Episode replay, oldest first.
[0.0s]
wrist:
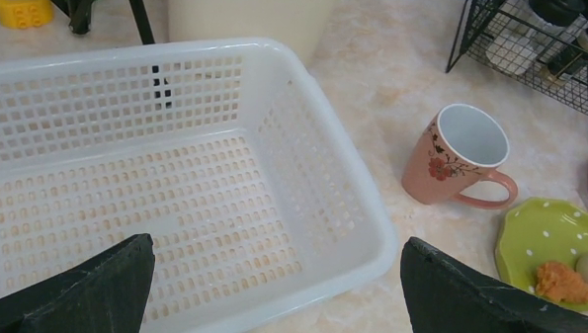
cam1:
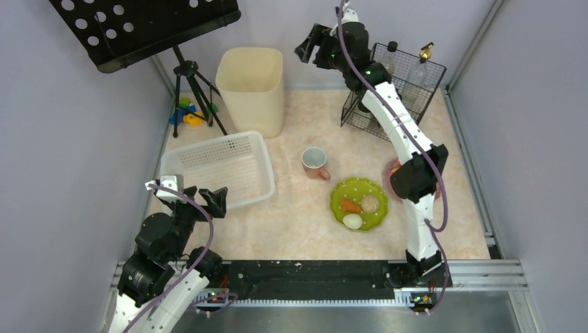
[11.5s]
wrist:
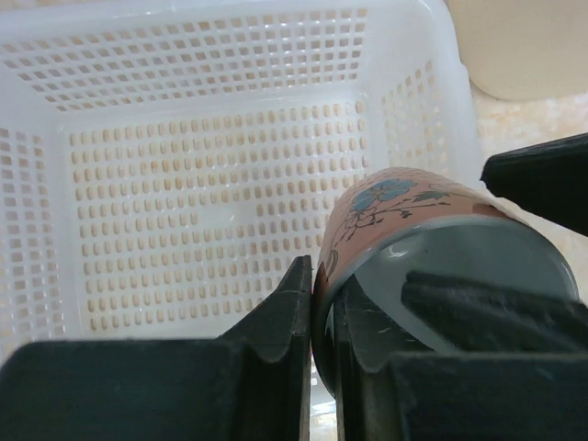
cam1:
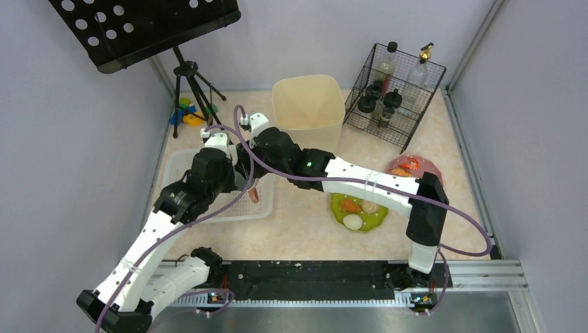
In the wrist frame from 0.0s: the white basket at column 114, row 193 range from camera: 40.9 centimeters
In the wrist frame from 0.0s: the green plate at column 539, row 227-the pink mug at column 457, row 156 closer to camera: the pink mug
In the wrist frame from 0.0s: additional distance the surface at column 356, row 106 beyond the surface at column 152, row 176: 14.4 centimeters
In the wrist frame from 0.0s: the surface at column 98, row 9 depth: 54.8 centimeters
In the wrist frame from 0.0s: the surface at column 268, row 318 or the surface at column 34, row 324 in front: the surface at column 34, row 324
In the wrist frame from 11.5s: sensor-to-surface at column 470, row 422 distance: 2.9 centimeters
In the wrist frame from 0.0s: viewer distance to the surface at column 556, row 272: 45.4 centimeters
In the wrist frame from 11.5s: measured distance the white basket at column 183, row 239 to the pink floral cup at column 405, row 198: 25.9 centimeters
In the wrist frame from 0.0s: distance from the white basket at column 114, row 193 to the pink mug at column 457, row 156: 33.8 centimeters
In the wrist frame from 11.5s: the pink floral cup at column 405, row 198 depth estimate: 12.0 centimeters
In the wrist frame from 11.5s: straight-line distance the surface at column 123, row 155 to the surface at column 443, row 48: 26.8 centimeters
